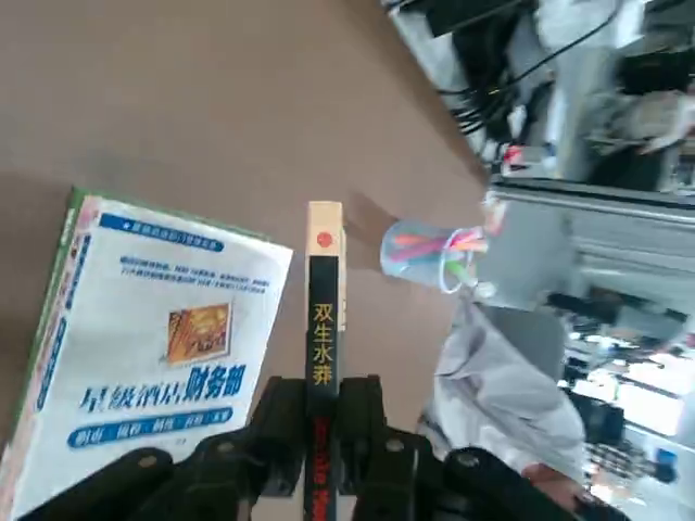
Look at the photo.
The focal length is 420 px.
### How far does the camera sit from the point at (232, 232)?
13.2 inches

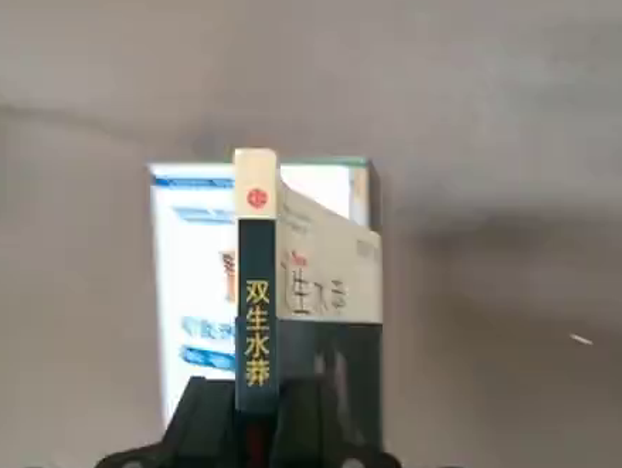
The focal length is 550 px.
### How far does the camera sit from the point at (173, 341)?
18.1 inches

